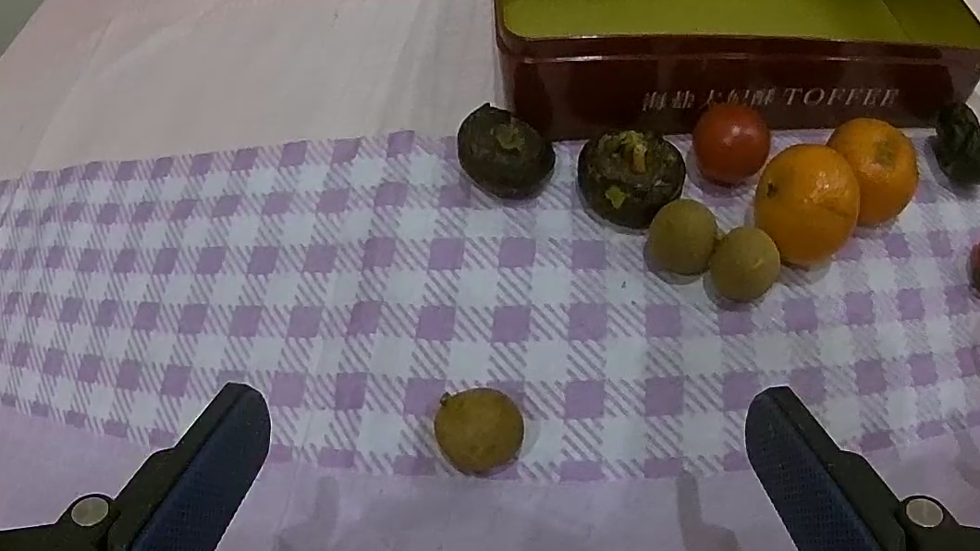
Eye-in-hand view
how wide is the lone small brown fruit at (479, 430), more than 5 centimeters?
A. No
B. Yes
A

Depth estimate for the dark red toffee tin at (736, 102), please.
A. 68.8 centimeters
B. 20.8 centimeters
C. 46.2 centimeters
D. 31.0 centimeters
B

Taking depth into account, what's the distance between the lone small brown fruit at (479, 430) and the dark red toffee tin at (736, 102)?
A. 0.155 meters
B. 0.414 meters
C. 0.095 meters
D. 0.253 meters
A

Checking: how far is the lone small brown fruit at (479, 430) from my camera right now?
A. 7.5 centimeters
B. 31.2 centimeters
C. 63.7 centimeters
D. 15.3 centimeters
D

